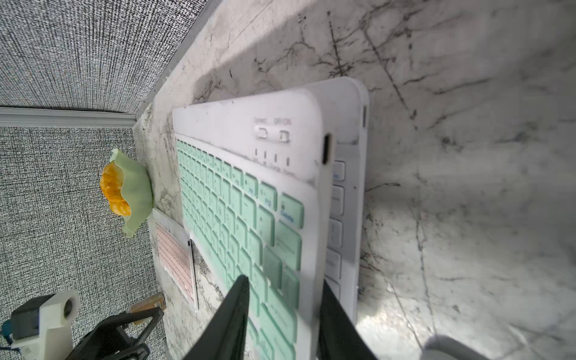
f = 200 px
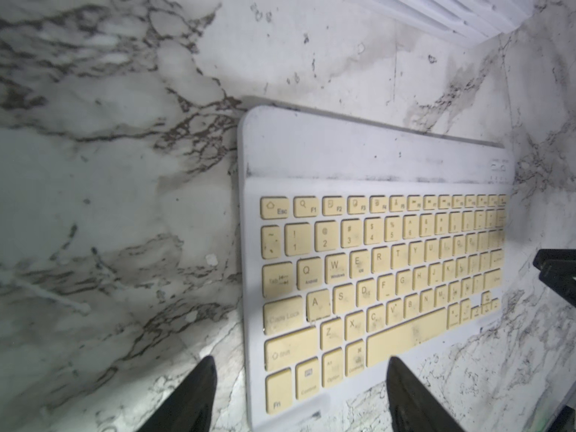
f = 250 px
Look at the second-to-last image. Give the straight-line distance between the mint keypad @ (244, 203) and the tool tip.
Estimated at 45mm.
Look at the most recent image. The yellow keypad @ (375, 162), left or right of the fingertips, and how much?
Around 47mm to the right.
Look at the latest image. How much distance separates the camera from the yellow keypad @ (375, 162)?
Estimated at 144mm.
